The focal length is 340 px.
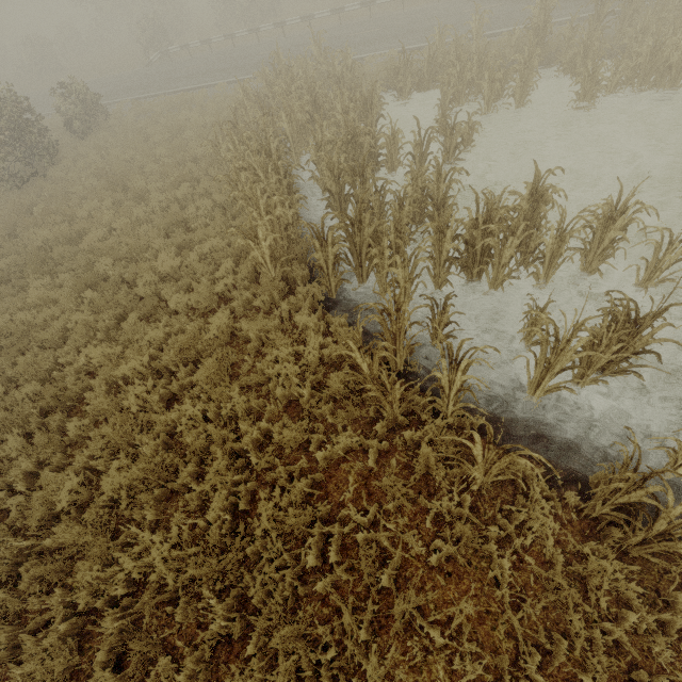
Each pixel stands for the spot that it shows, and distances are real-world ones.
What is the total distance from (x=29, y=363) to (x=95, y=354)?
1672 millimetres

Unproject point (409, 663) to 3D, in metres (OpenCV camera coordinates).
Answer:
(0.72, 3.38, 3.58)

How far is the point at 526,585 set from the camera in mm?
3760

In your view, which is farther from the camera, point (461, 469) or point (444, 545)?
point (461, 469)

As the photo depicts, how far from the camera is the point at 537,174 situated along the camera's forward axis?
19.2ft

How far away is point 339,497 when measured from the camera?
473 cm

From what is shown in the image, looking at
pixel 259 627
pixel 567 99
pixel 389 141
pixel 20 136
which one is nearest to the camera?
pixel 259 627

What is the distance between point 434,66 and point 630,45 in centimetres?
581

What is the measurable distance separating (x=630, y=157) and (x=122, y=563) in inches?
538

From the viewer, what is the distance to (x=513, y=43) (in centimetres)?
1195

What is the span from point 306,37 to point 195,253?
2024 centimetres

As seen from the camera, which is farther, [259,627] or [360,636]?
[259,627]

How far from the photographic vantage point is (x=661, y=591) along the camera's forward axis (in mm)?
3508

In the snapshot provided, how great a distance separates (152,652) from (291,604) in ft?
5.21

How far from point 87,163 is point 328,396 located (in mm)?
16575

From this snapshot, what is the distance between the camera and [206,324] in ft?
22.4

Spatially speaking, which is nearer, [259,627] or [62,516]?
[259,627]

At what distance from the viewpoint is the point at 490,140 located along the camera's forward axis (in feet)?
35.7

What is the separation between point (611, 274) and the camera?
21.6 ft

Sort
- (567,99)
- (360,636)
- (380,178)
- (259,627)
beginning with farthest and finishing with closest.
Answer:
(567,99), (380,178), (259,627), (360,636)

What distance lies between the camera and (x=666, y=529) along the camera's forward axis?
3.14 m

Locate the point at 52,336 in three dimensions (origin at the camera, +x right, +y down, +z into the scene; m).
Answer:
(-6.50, -0.11, 7.69)

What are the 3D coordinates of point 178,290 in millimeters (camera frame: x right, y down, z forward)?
(-3861, -1203, 8102)
